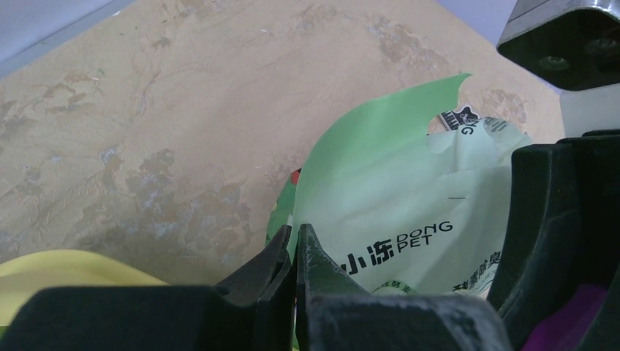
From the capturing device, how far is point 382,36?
0.49 metres

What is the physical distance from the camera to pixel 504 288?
123 millimetres

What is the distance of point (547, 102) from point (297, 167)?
463mm

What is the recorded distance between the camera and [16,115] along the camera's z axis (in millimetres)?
325

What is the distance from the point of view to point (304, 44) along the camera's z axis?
0.45 m

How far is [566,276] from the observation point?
119 mm

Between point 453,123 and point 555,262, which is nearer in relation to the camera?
point 555,262

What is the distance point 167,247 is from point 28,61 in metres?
0.26

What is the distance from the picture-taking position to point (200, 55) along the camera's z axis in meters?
0.40

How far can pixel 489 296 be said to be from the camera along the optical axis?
12.9 cm

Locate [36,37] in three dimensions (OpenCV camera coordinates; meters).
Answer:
(-0.322, -0.163, 0.360)

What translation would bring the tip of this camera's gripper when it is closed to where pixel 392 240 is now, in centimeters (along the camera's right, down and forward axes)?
(5.2, 1.0, 2.9)

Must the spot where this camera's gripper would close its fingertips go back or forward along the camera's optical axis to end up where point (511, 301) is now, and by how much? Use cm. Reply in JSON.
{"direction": "back", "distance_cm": 3.1}

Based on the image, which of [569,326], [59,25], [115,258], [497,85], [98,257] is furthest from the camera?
[497,85]

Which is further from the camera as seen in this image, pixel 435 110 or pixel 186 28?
pixel 186 28

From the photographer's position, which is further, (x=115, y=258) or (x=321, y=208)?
(x=115, y=258)

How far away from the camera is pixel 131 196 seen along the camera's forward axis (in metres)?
0.33

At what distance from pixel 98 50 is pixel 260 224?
11.27 inches

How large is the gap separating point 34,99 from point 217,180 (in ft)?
0.69

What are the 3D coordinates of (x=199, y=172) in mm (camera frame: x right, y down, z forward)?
(-129, -6, 350)

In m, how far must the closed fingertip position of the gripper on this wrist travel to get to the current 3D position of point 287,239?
0.03

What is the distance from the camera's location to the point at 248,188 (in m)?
0.36

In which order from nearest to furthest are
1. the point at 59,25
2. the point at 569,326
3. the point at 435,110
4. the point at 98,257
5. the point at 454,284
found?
the point at 569,326 < the point at 435,110 < the point at 454,284 < the point at 98,257 < the point at 59,25

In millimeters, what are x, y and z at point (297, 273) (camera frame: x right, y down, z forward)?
(-5, 28, 94)

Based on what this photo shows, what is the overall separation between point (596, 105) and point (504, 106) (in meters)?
0.44

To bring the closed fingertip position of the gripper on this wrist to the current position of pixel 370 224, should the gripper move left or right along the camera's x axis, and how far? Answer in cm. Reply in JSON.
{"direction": "right", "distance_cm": 3.8}

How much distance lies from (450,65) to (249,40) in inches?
12.59
